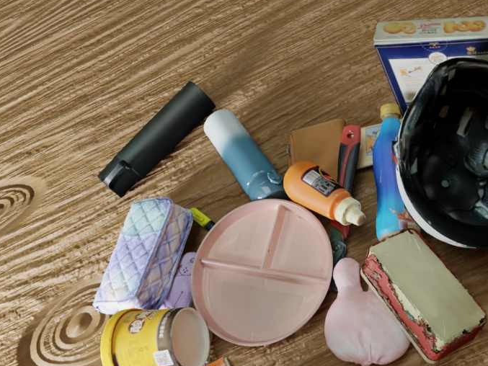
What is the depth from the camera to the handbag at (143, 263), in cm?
107.4
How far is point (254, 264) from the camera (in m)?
0.985
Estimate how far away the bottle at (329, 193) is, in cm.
98.8
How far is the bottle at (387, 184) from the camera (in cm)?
98.8
